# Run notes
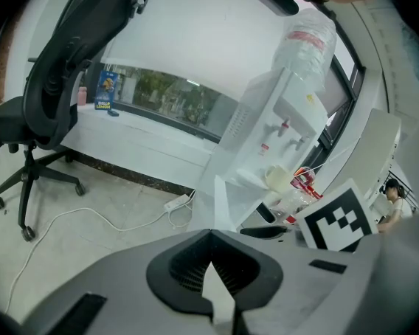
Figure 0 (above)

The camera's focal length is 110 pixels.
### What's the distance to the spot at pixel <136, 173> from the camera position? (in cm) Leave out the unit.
68.3

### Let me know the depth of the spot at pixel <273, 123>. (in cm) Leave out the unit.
34.8

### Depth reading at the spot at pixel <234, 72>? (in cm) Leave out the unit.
73.4

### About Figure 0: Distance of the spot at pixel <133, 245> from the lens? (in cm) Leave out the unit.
39.1

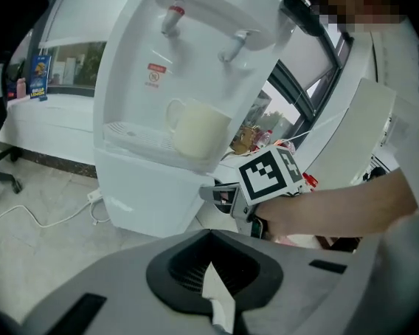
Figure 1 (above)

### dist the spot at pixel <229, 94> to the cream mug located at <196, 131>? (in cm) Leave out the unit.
12.2

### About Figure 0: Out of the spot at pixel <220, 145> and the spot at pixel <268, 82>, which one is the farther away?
spot at pixel <220, 145>

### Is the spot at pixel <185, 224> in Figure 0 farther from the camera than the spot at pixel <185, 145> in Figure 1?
yes

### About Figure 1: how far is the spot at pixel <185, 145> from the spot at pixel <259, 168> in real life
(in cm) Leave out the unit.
11.9

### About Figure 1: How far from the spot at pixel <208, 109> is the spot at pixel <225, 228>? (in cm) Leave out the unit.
66.8

